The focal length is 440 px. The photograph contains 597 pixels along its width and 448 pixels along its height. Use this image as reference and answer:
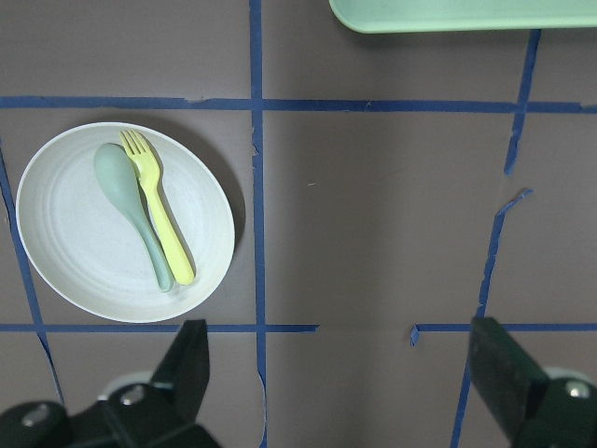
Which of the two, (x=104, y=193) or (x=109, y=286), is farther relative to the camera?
(x=109, y=286)

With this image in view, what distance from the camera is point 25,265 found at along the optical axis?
443 millimetres

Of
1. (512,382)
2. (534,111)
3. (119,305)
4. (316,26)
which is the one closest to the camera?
(512,382)

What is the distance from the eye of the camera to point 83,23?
1.188 ft

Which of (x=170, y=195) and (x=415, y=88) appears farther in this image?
(x=170, y=195)

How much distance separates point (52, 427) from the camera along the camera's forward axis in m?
0.090

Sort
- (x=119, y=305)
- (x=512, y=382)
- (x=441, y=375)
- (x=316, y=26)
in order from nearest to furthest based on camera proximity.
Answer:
(x=512, y=382) → (x=316, y=26) → (x=119, y=305) → (x=441, y=375)

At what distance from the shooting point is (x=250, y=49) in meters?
0.372

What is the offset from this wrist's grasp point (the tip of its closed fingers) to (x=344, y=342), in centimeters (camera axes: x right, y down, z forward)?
(3.1, 9.4, 32.5)

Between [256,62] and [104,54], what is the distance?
0.422 ft

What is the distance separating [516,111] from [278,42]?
0.222 m

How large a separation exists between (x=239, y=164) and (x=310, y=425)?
12.92 inches

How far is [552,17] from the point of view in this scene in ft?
1.200

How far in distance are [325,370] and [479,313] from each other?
0.183 m

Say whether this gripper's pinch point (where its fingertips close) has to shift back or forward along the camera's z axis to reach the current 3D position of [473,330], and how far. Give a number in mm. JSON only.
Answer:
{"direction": "back", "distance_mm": 19}

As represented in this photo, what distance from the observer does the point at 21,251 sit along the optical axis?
437 mm

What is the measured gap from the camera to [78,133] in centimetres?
37.8

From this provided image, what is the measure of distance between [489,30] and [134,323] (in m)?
0.448

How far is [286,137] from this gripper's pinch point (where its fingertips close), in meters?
0.269

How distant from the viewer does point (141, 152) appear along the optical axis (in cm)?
39.0

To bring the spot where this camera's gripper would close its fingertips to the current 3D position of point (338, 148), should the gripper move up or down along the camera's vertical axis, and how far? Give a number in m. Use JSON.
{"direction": "up", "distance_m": 0.107}

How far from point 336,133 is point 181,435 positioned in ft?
1.137

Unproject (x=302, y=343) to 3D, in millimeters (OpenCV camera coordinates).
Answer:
(-4, 134, 483)

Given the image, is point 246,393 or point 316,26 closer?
point 316,26

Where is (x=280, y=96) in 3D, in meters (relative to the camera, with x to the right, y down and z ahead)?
(-0.023, -0.112, 0.387)

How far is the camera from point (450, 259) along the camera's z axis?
449mm

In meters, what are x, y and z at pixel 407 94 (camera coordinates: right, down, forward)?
(0.090, -0.114, 0.388)
